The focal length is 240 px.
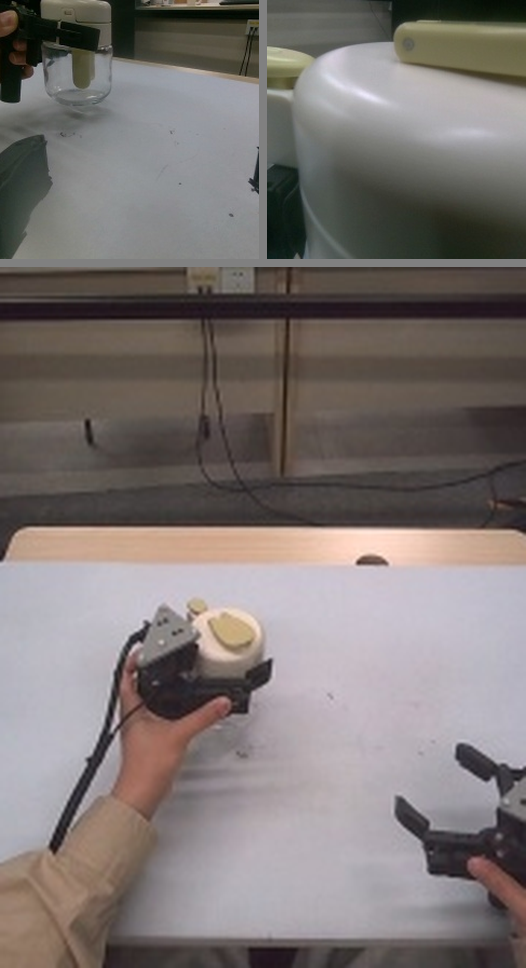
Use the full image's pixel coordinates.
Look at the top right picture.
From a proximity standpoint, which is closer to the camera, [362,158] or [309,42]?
[362,158]

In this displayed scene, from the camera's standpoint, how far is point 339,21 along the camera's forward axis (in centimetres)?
130.6

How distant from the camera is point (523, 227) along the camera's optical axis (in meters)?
0.041

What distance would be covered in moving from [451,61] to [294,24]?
137.5 cm

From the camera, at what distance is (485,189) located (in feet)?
0.137

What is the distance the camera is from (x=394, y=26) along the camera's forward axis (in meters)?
1.375

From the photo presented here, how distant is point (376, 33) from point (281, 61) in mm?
1474

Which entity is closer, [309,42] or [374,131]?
[374,131]

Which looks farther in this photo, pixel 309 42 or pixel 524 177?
pixel 309 42

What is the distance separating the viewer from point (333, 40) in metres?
1.343

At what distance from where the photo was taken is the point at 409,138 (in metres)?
0.047

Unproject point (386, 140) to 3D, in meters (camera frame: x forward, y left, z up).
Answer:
(0.048, 0.002, -0.002)

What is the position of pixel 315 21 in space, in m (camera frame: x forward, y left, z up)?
(1.258, 0.415, 0.565)

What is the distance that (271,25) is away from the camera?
1.187 metres

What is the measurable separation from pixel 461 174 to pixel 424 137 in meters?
0.010

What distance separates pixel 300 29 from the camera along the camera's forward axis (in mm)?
1251
